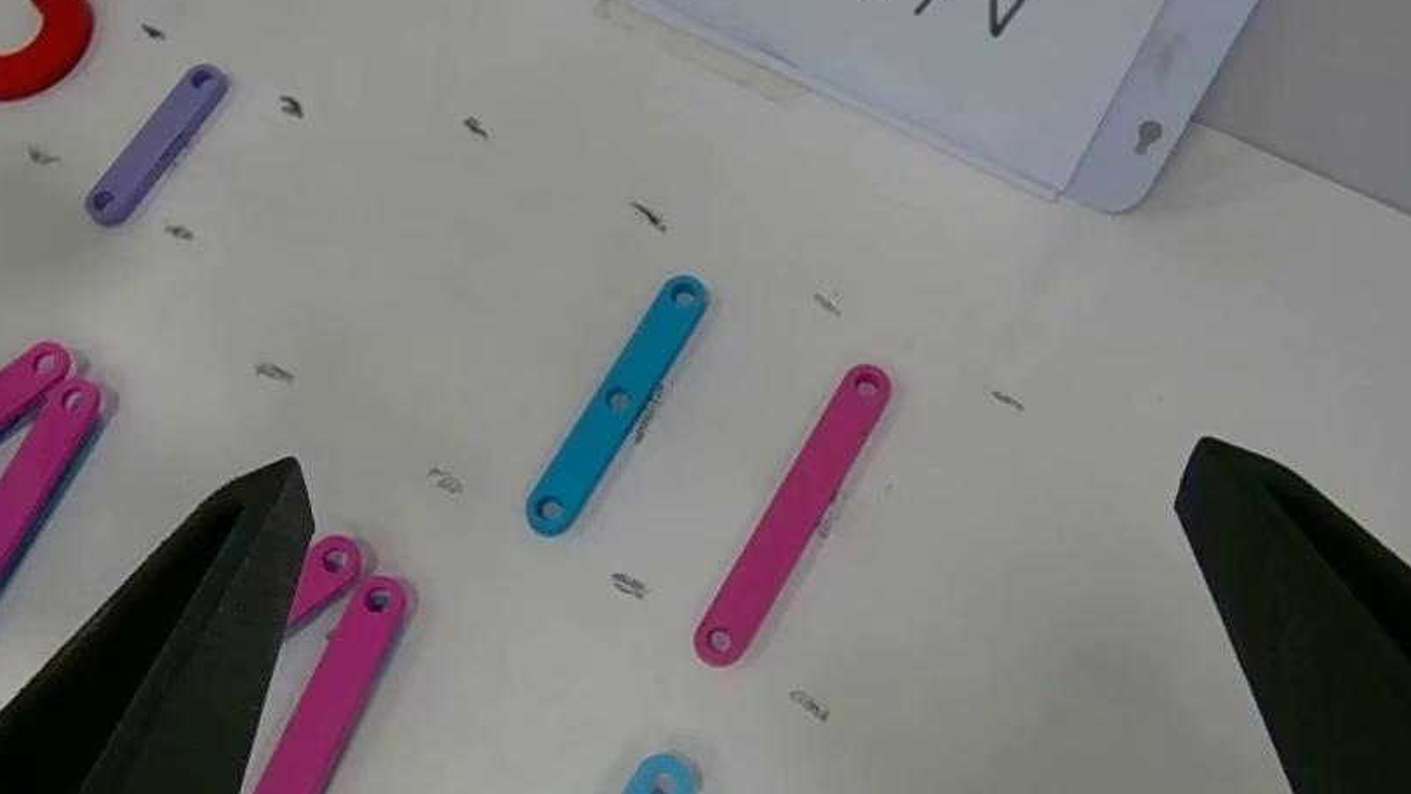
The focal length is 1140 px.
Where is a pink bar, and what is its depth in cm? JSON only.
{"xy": [776, 545], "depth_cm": 40.7}
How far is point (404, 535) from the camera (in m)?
0.43
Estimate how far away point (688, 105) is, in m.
0.48
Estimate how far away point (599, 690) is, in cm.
40.1
